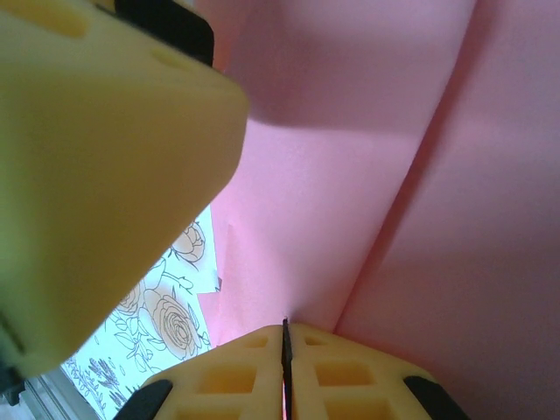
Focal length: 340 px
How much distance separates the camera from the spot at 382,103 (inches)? 2.6
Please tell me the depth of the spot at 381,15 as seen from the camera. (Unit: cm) 6.4
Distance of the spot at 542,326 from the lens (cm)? 5.9
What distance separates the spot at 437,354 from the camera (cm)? 7.1
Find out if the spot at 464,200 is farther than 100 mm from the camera No.
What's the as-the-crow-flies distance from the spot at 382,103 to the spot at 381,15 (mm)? 16
